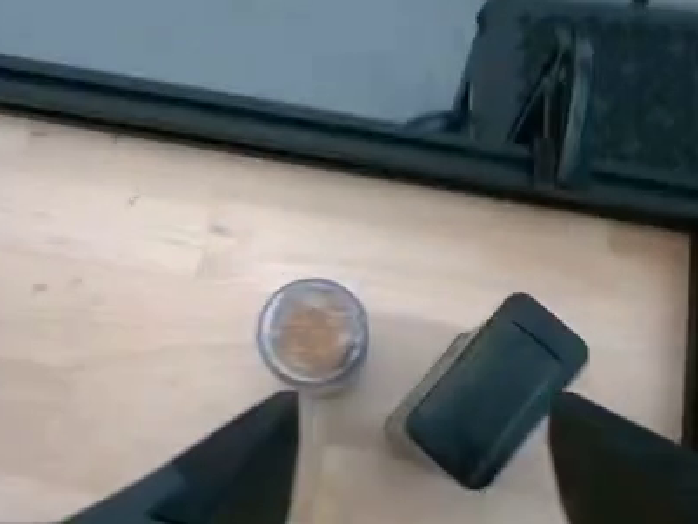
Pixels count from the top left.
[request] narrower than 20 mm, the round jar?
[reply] no
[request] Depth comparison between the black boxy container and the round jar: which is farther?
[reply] round jar
